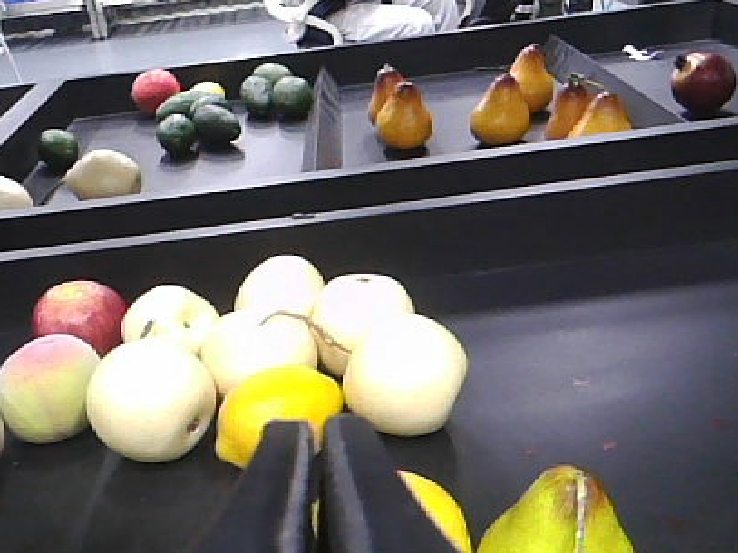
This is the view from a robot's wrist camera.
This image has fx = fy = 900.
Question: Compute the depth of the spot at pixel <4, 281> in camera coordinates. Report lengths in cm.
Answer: 79.9

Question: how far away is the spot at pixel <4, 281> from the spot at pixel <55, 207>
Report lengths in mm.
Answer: 121

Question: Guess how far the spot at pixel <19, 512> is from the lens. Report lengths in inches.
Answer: 22.5

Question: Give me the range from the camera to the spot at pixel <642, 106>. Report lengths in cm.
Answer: 110.9

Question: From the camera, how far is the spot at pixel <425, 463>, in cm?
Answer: 57.9

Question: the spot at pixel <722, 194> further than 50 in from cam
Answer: Nope.

